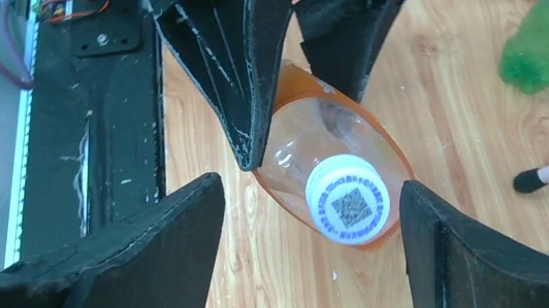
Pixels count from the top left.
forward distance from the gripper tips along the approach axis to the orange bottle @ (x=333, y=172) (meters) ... 0.008
